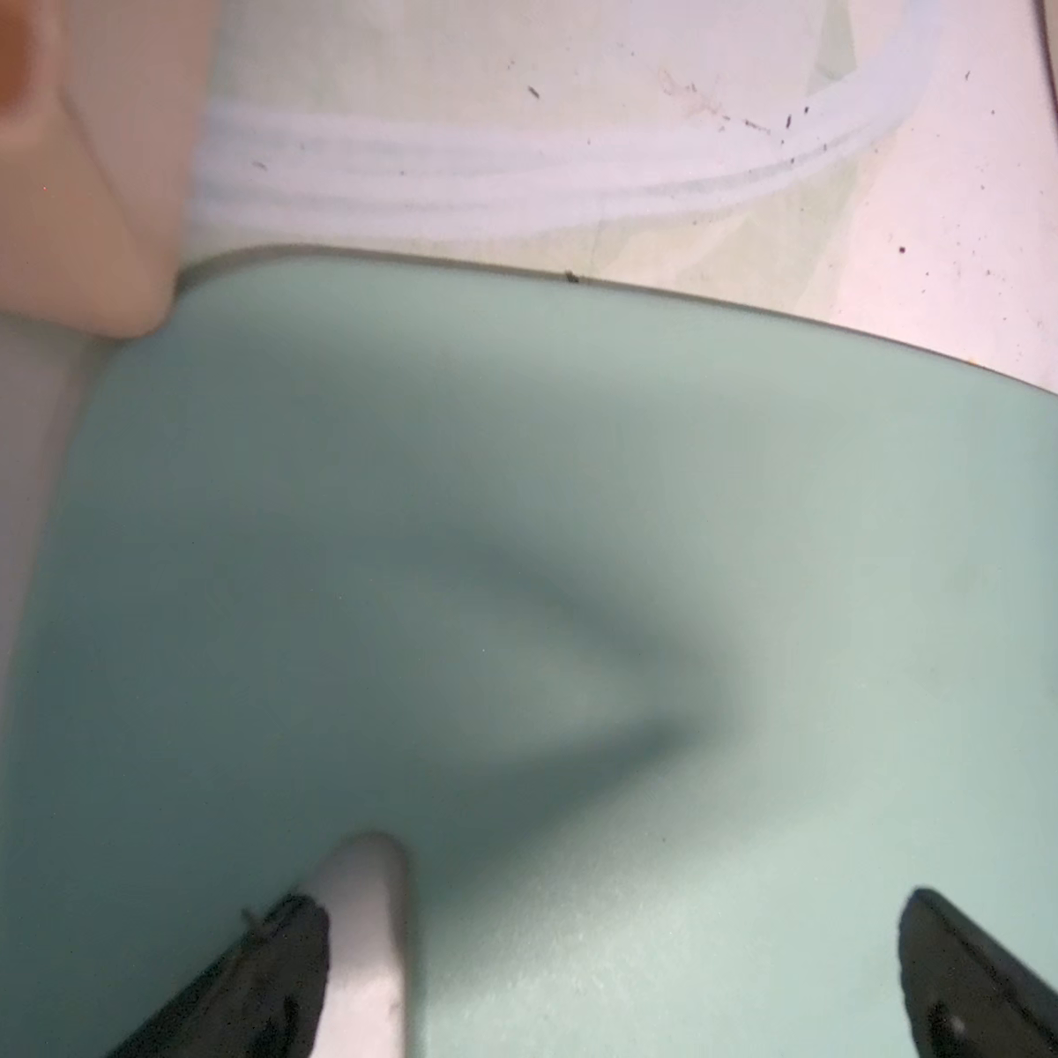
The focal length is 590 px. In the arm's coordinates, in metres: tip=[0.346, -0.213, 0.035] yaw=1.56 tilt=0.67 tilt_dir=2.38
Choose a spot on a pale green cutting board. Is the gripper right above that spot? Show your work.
Pale green cutting board: at (679, 604)
Spot straight below the gripper: (563, 831)
Gap right in the image ~ 0.027 m
Gap up in the image ~ 0.040 m
Image right, in the arm's axes = (cos(yaw), sin(yaw)) = (cos(1.56), sin(1.56)) = (0.011, 1.000)
Image up, in the arm's axes = (-sin(yaw), cos(yaw)) = (-1.000, 0.011)
Move = gap right * image right + gap up * image up = 0.027 * (0.011, 1.000) + 0.040 * (-1.000, 0.011) = (-0.040, 0.027) m
Goal = tip + move = (0.346, -0.213) + (-0.040, 0.027) = (0.306, -0.186) m
Length of the move = sqrt((-0.040)**2 + 0.027**2) = 0.048 m
Lined up (within 0.02 m)? 0.048 >= 0.02, so no
